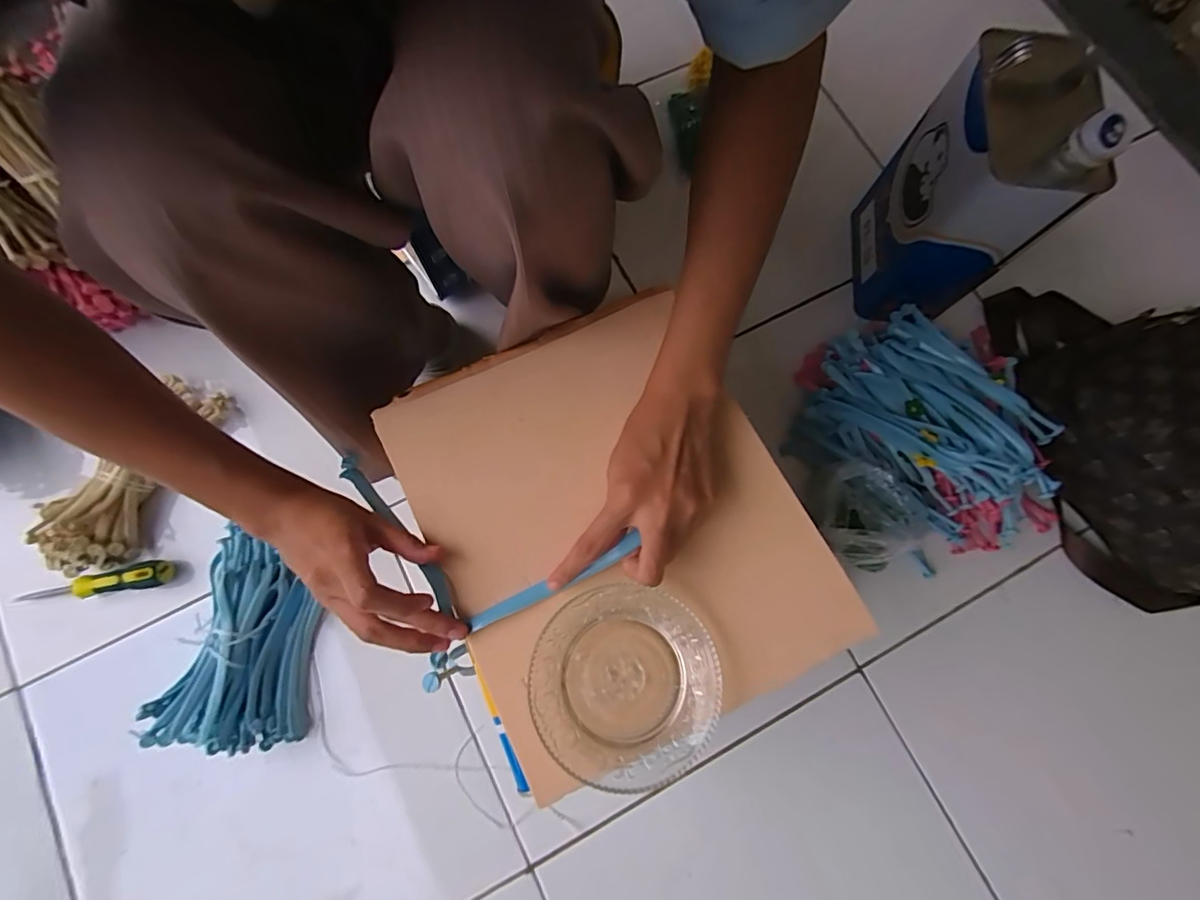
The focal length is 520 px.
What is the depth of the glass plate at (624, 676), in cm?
32.7
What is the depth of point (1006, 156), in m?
0.518
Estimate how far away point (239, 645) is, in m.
0.514
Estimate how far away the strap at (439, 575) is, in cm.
36.4
